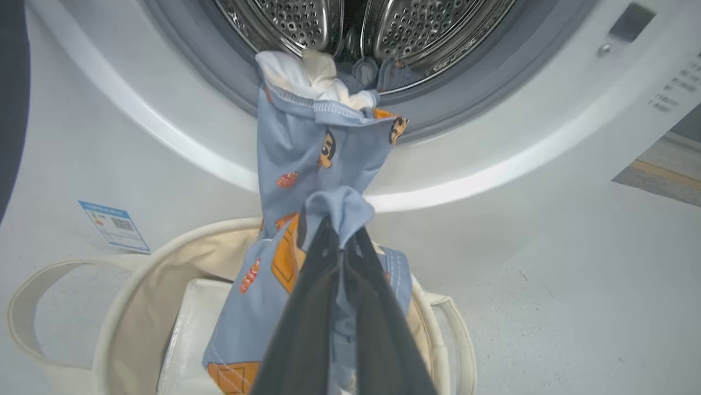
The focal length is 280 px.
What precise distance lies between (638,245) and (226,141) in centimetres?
123.2

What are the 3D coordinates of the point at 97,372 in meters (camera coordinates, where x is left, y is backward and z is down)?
(0.186, -0.192, 0.128)

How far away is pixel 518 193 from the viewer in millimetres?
290

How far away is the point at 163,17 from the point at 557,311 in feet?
2.702

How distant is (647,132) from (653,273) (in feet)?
2.939

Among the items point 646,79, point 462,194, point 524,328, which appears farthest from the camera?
point 524,328

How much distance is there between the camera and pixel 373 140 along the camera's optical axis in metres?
0.231

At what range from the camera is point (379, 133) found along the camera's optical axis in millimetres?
227

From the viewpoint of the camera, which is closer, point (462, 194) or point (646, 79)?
point (646, 79)

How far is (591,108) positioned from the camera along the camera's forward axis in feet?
0.739

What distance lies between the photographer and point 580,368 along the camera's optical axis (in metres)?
0.520

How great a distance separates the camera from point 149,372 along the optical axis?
26.5 cm

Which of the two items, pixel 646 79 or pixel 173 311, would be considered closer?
pixel 646 79

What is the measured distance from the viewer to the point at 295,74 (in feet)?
0.862

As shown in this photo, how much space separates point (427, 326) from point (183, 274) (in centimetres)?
28.0

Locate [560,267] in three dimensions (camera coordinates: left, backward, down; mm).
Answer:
(-542, -693, 181)

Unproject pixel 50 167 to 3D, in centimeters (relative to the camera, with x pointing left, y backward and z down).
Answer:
(35.3, -30.4, -3.5)

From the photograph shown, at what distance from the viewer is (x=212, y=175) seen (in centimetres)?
29.5

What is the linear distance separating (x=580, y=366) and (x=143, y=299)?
0.745 m

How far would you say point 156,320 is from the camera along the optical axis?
0.279 meters

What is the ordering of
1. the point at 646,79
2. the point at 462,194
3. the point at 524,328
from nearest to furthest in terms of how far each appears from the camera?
the point at 646,79 → the point at 462,194 → the point at 524,328

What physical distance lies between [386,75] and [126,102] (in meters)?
0.261

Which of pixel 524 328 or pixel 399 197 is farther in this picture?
pixel 524 328
